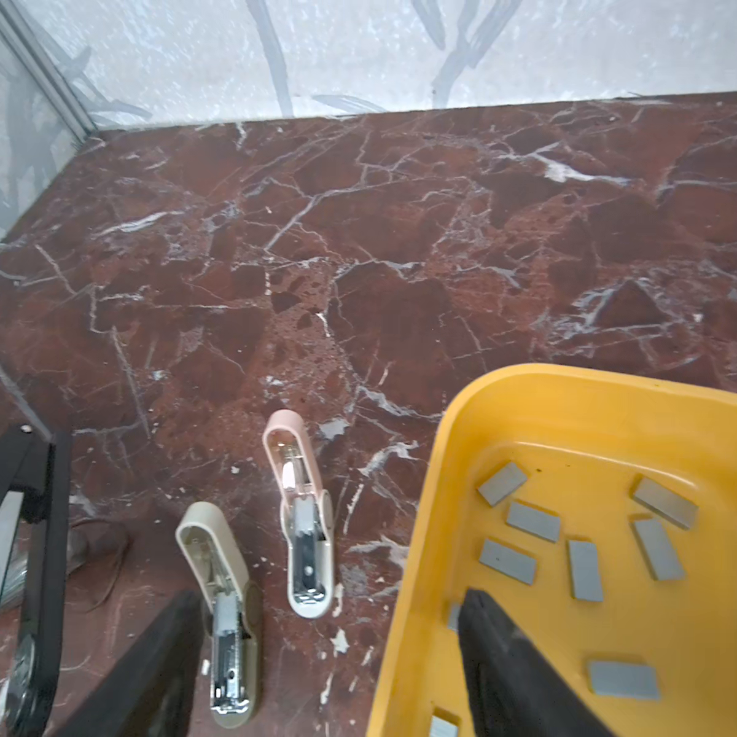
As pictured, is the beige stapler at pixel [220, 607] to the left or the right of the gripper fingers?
Left
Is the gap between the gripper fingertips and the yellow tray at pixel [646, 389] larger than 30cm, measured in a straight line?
No
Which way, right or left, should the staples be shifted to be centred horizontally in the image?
Left
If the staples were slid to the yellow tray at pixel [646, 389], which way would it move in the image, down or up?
Up
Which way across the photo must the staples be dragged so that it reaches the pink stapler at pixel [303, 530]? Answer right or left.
Left
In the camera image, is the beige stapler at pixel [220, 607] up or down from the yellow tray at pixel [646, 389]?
Down
